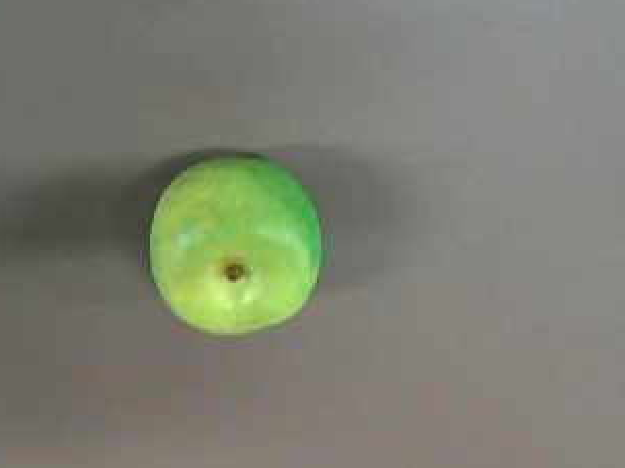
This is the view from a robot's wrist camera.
[request] Planning a pinch grasp: is the round green apple located at column 237, row 243 narrower than the 4 cm finger gap?
[reply] No.
[request] Where along the depth axis is the round green apple located at column 237, row 243, counting from the camera?
[reply] 34.5 cm.
